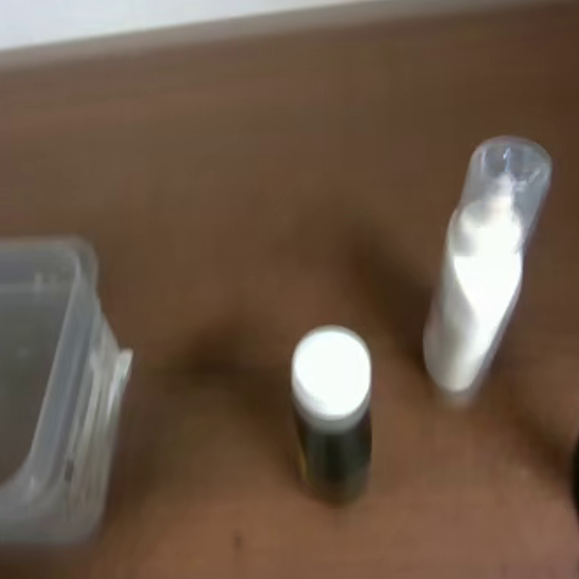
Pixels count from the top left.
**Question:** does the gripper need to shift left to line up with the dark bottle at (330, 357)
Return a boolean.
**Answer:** False

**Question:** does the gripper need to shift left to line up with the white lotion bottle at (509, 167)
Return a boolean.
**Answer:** False

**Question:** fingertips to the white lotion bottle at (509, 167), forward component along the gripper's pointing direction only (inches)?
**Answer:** Approx. 5.8in.

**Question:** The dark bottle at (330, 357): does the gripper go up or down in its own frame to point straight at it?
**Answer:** Down.

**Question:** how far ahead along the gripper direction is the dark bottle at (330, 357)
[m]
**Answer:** Approx. 0.108m.

